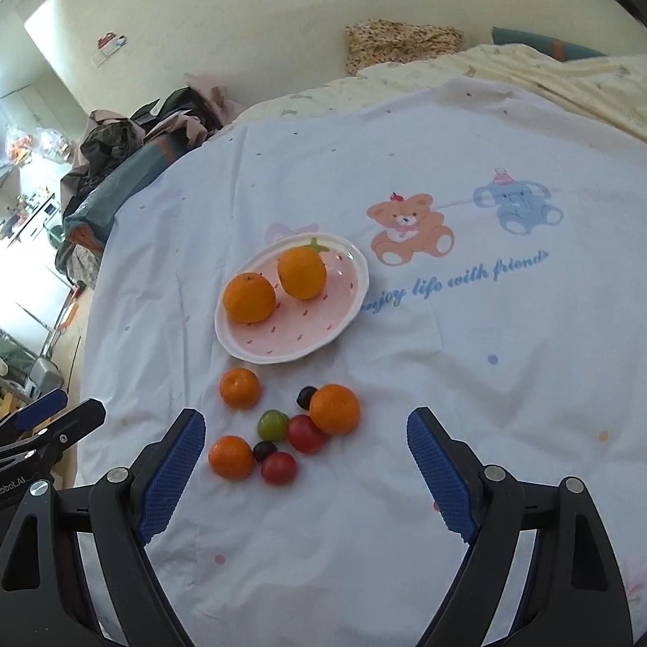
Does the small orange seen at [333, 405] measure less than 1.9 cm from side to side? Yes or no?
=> no
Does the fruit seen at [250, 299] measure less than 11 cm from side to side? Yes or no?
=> yes
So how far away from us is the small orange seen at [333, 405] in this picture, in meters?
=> 0.256 m
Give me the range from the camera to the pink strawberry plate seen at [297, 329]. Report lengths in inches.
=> 14.2 in
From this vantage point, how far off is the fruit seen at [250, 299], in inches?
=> 13.9 in
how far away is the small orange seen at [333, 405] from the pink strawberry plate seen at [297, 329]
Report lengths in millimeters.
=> 127 mm
